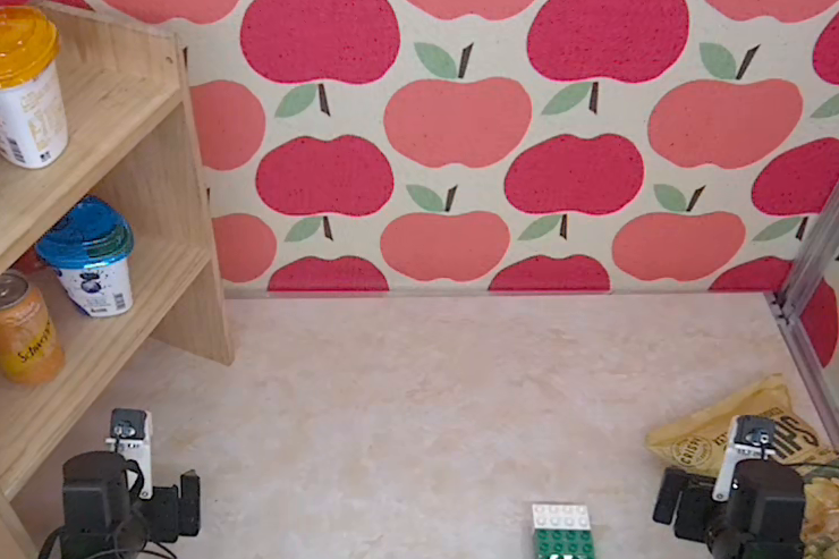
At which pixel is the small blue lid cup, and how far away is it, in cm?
(90, 245), 84.7 cm
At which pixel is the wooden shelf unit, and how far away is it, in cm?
(19, 246), 68.4 cm
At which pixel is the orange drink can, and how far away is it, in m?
(22, 332), 0.798 m
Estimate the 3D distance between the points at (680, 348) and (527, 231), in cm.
27.2
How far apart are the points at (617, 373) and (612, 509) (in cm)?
22.4
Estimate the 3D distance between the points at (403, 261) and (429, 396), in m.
0.228
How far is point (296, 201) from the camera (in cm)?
115.5
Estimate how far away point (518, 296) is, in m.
1.221
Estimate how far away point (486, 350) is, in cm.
118.0
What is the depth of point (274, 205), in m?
1.158
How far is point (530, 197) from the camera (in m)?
1.151
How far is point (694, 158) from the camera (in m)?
1.104
